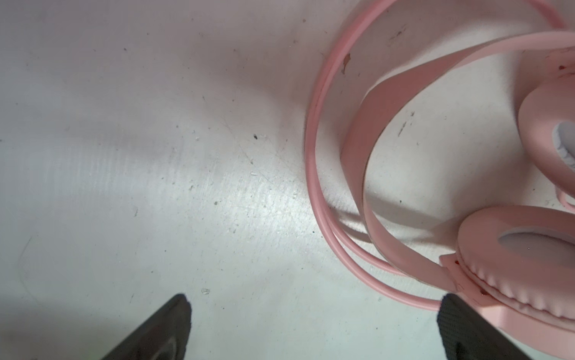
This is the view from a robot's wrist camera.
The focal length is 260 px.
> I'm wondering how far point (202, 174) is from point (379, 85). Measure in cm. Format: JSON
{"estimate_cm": 12}
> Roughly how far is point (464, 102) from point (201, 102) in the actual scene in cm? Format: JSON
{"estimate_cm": 17}
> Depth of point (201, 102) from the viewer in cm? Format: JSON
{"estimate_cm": 14}
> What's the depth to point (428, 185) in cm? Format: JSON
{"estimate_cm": 18}
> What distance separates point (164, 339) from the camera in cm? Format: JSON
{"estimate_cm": 8}
